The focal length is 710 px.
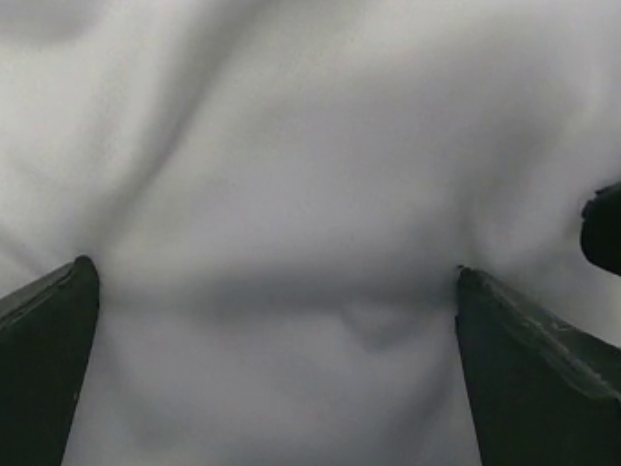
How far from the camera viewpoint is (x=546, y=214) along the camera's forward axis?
0.156 m

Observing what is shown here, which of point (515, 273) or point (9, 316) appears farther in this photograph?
point (515, 273)

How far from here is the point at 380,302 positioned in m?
0.156

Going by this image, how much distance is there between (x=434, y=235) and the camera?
0.153 m

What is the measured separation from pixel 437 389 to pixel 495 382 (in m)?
0.041

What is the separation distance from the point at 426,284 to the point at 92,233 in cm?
7.2

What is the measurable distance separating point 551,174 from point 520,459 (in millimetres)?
68

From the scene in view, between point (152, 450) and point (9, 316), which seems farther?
point (152, 450)

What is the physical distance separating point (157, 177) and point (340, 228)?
3.9 cm

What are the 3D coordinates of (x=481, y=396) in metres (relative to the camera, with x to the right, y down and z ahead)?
(0.031, 0.030, 0.132)

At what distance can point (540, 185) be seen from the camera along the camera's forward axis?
154 millimetres

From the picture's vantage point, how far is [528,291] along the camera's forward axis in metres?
0.161

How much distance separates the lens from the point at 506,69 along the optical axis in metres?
0.147

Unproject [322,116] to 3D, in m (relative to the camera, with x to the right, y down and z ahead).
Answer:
(0.002, -0.024, 0.145)

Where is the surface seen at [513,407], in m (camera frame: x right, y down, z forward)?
(0.032, 0.027, 0.111)

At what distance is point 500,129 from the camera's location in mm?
149

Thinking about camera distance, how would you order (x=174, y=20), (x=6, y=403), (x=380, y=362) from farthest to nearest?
(x=380, y=362), (x=174, y=20), (x=6, y=403)

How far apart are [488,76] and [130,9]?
0.242 feet

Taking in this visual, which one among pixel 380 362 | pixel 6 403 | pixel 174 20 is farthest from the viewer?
pixel 380 362

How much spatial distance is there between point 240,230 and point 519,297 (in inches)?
2.22

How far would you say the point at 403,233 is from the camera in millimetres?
151

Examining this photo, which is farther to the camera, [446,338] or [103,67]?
[446,338]

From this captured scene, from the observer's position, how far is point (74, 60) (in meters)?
0.138
